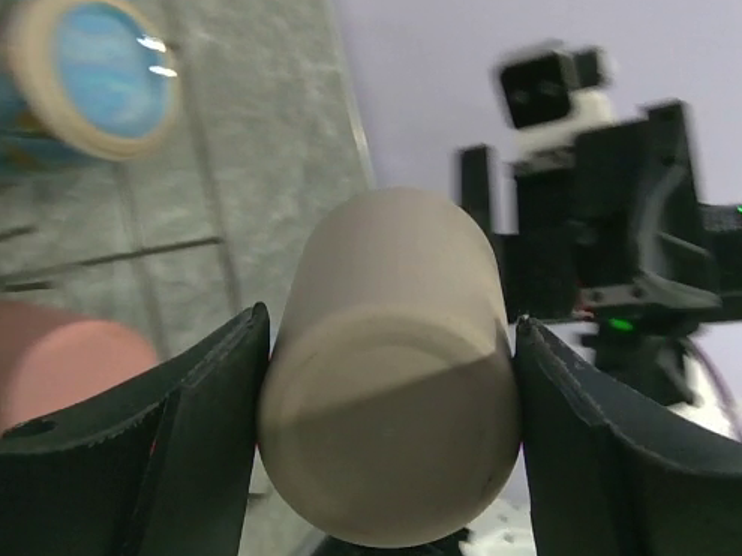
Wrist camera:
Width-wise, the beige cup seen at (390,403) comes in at 51 mm.
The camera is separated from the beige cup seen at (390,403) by 125 mm.
